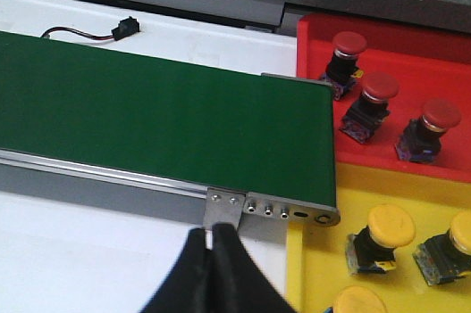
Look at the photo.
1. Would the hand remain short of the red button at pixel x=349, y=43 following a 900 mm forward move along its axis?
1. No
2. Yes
1
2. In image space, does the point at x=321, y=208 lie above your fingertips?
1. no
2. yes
2
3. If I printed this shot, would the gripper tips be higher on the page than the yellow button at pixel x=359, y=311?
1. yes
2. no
1
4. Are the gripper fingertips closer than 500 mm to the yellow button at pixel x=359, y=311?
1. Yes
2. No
1
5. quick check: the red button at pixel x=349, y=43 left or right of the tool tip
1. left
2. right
2
